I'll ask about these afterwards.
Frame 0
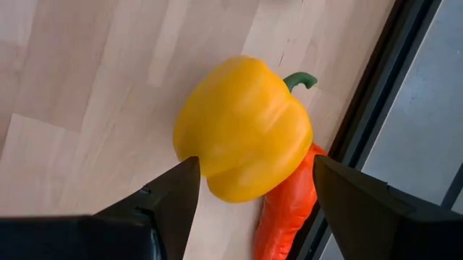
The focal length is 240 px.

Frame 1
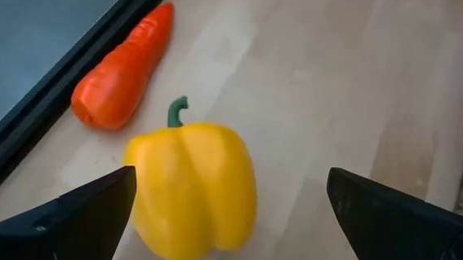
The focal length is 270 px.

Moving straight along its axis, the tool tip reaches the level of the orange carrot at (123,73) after four inches.
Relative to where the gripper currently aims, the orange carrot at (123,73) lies three inches left and one inch up.
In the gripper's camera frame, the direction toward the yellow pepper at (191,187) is down.
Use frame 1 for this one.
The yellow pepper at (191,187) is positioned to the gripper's left.
